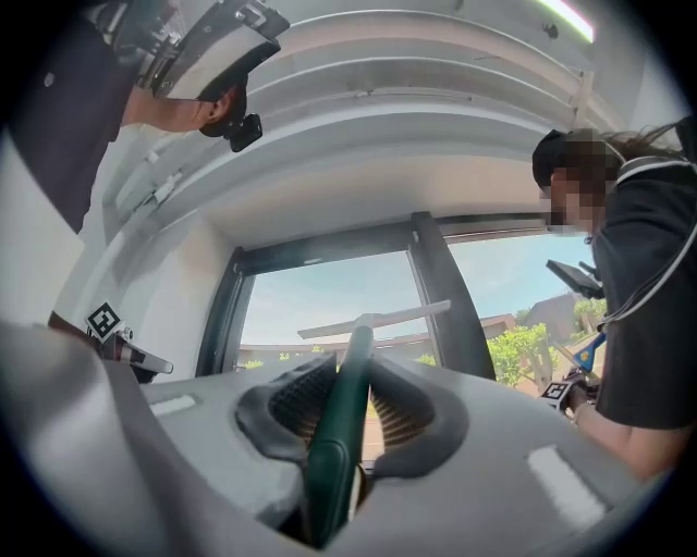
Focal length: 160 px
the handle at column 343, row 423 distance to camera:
7.0 cm
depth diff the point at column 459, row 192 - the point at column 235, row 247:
-16.4 cm
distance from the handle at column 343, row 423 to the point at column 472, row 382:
6.7 cm
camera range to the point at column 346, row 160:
46.3 cm
